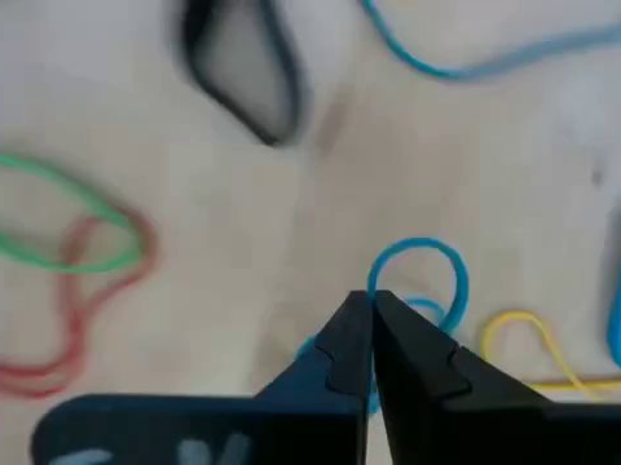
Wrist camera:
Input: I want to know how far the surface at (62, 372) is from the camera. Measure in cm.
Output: Depth: 16.2 cm.
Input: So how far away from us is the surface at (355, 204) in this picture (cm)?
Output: The camera is 14.1 cm from the surface at (355, 204).
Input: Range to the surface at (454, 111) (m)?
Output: 0.132 m from the camera.
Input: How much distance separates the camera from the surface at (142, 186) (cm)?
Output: Roughly 14.3 cm.
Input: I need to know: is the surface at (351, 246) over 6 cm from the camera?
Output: yes
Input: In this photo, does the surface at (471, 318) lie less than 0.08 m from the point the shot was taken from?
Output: no
